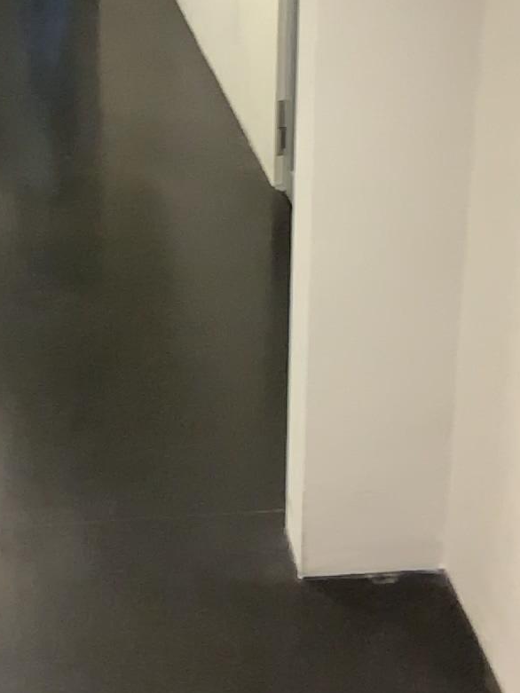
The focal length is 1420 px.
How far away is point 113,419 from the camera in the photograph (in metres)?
3.06

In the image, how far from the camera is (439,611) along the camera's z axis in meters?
2.53

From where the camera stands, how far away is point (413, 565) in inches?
103

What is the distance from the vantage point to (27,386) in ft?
10.4

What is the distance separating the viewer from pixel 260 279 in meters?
3.69

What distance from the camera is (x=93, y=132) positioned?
15.4 ft

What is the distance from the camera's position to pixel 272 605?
8.29 feet

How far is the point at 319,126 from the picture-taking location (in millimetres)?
2220

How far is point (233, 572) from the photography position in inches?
103
